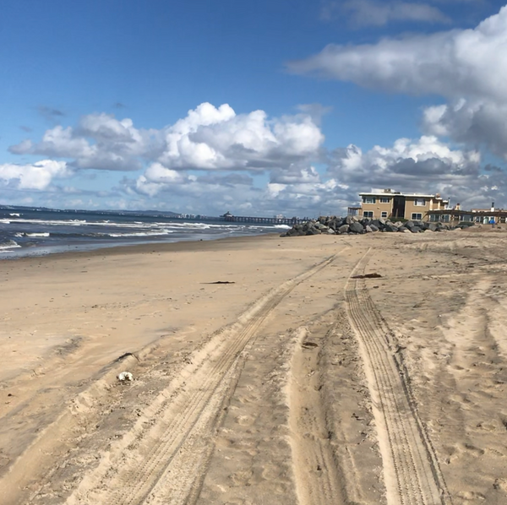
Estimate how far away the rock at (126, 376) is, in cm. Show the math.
Endpoints: (117, 376), (133, 376)
True size ≈ 17.7 cm
Apparent size = 133 − 117 = 16 px
Focal length ≈ 500 px
Distance from the camera = focal length × true size ÷ apparent size = 500 × 17.7 ÷ 16 = 553.1 cm
